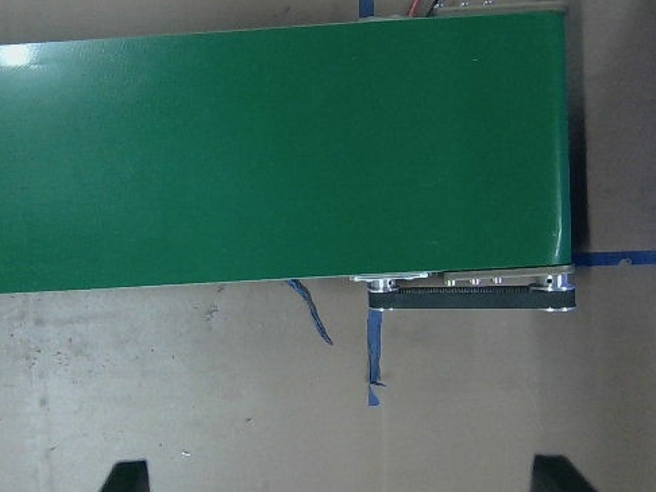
The camera is separated from the spot at pixel x=80, y=162 by 37.0 centimetres.
Measured point to point, the spot at pixel x=585, y=23 and the spot at pixel x=311, y=302 are 27.3 centimetres apart.
The camera sees the spot at pixel x=311, y=302 at a depth of 45.4 centimetres.
The direct distance between the spot at pixel x=80, y=162 and the spot at pixel x=267, y=310 works out to 16.6 centimetres.
